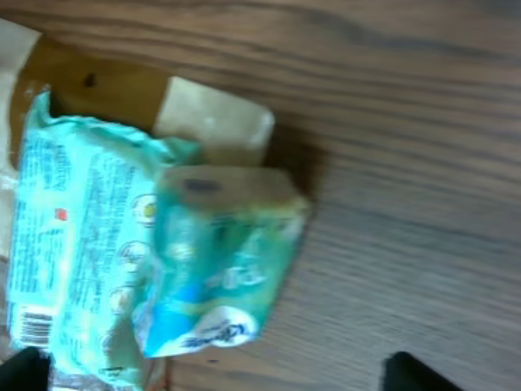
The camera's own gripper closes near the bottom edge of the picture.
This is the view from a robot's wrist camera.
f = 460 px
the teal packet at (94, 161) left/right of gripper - Left
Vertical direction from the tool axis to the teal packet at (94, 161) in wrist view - Up
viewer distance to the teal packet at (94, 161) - 174 millimetres
